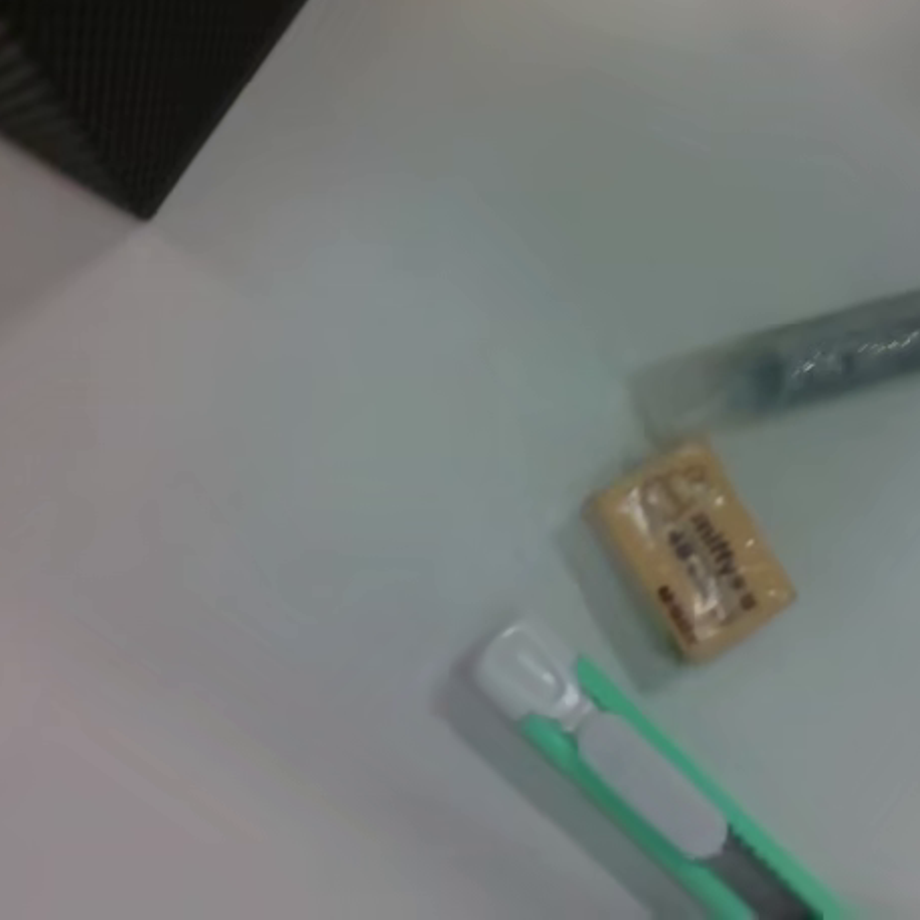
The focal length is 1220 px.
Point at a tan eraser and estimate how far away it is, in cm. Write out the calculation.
Position in the image: (675, 522)
Endpoints: (642, 468), (746, 635)
Size in the image = √((746 - 642)² + (635 - 468)²) = 197 px
Real size ≈ 3.2 cm
Distance = focal length · real size / size in the image = 1220 · 3.2 / 197 = 19.8 cm
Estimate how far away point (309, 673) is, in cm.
20.1
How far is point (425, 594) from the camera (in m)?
0.20
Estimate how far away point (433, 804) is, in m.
0.20
